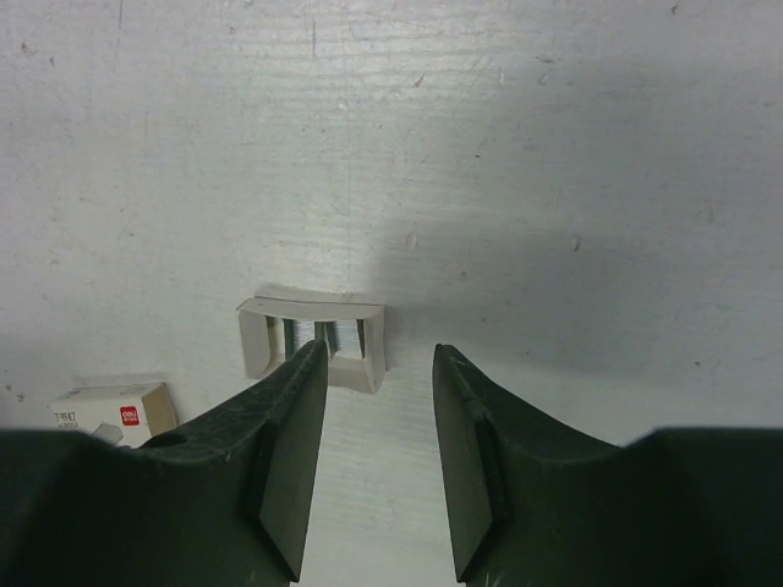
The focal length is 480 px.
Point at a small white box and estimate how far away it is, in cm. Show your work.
Pixel: (126, 415)
Endpoints: (54, 421), (173, 413)
Apparent size = √((173 - 54)² + (421 - 413)²) = 119 px
True size ≈ 5.3 cm
Distance from the camera = focal length × true size / apparent size = 480 × 5.3 / 119 = 21.4 cm
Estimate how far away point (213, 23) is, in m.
0.154
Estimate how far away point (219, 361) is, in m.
0.203
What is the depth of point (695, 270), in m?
0.150
